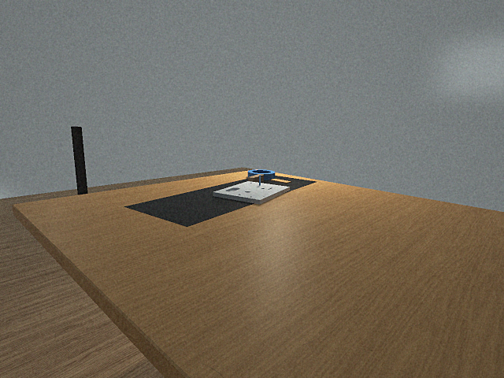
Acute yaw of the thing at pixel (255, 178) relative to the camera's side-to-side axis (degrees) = 60°
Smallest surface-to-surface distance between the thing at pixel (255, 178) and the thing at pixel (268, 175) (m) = 0.011 meters
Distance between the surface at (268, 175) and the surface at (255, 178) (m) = 0.097 meters
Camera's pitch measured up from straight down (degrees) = 77°
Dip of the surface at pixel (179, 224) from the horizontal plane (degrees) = 1°
